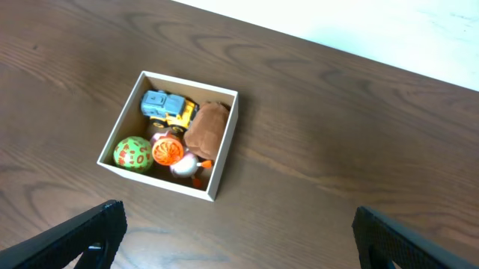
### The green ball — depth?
39.2 centimeters

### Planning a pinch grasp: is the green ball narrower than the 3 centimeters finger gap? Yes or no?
No

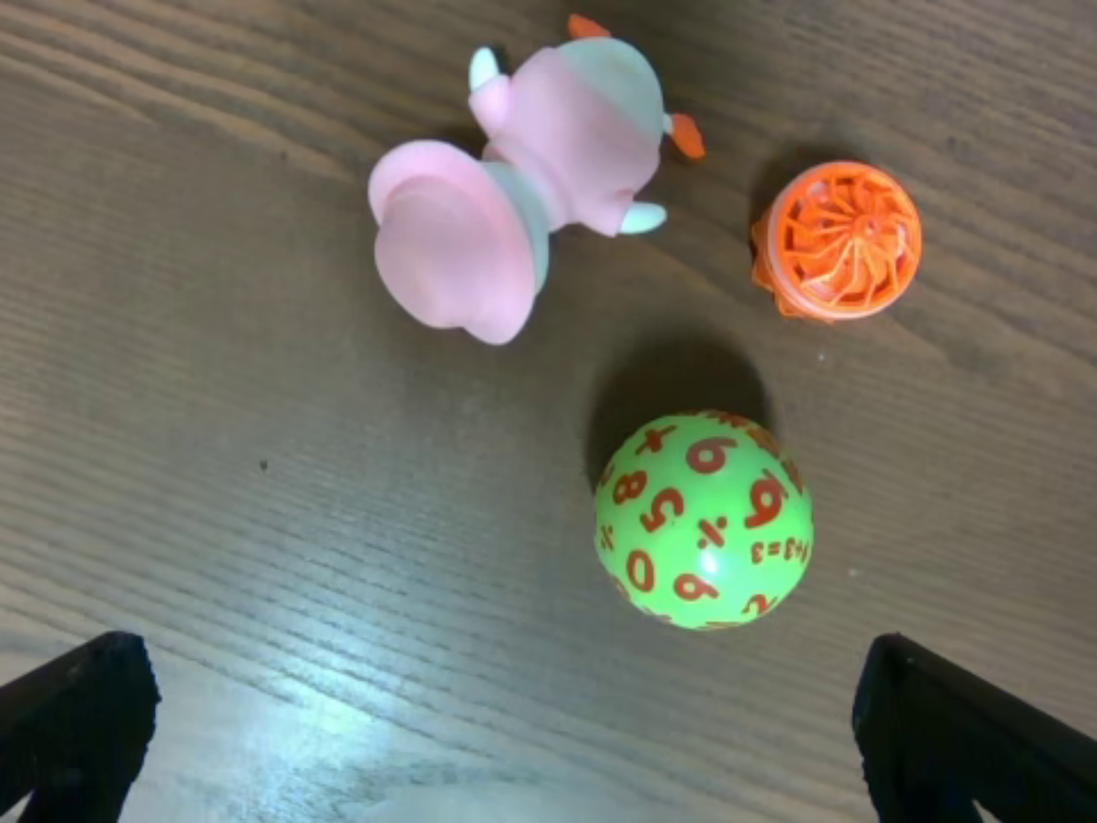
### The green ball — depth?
20.2 centimeters

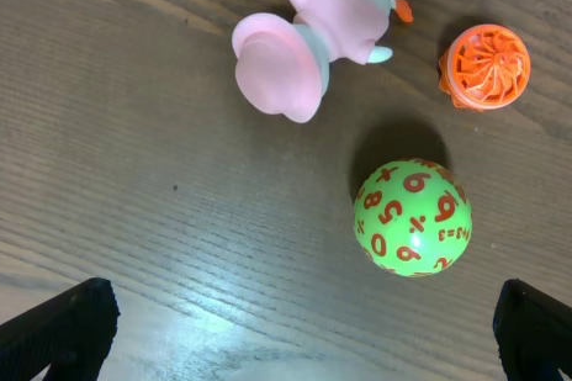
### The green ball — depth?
20.2 centimeters

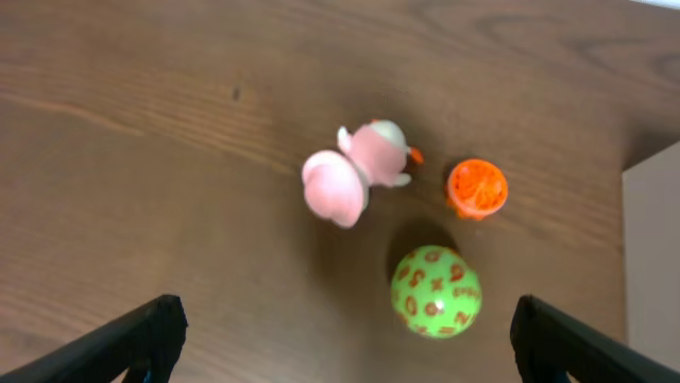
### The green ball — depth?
23.5 centimeters

